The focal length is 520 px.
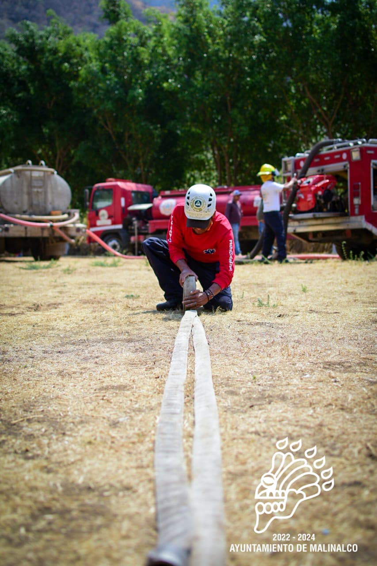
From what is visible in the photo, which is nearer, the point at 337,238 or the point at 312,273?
the point at 312,273

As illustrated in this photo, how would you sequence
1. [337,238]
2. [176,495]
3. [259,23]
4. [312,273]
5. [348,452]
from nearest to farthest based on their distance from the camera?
[176,495] < [348,452] < [312,273] < [337,238] < [259,23]

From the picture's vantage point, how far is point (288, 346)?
3.65 m

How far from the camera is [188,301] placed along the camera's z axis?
4535mm

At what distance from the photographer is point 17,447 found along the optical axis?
216 centimetres

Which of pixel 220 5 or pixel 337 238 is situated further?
pixel 220 5

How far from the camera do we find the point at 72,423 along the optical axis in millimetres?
2371

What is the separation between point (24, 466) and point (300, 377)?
5.22ft

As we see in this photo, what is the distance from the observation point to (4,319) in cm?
509

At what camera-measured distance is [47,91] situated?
90.9 feet

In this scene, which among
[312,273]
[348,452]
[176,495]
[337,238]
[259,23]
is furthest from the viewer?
[259,23]

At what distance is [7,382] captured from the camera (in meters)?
3.02

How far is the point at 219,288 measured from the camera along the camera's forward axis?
4688 millimetres

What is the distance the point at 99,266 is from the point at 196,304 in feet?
26.4

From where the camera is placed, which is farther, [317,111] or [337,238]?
[317,111]

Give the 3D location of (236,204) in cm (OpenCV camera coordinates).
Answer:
(128, -209, 1387)

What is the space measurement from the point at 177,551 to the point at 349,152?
10.4m

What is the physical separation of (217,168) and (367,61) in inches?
304

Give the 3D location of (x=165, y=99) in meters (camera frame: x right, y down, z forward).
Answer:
(-1.05, -8.55, 24.16)

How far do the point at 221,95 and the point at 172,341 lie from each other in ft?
65.0

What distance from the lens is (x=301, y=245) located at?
18984 millimetres

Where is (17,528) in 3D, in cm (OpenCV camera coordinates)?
(-53, 76, 160)

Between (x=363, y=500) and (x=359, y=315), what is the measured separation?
3201 millimetres
